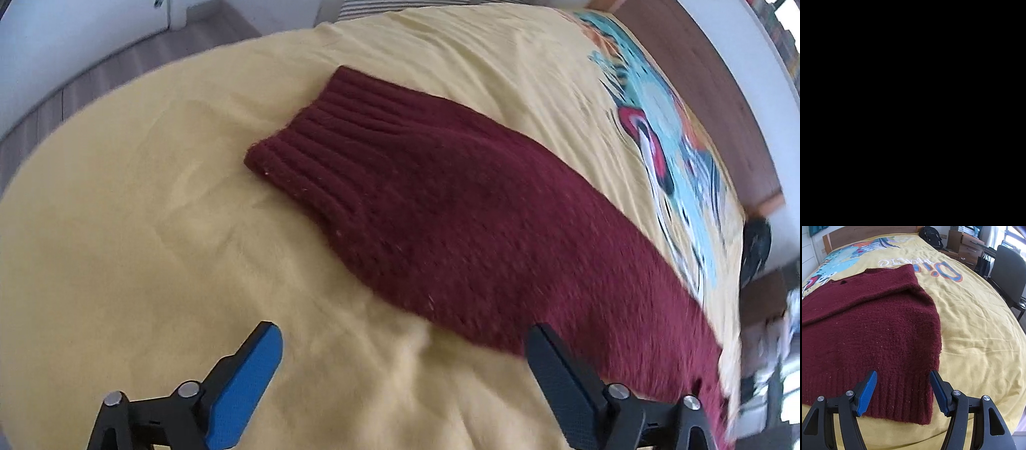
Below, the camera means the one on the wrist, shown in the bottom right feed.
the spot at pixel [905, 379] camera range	148mm.
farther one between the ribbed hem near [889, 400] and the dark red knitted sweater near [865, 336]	The dark red knitted sweater.
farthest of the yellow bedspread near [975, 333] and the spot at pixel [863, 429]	The yellow bedspread near [975, 333].
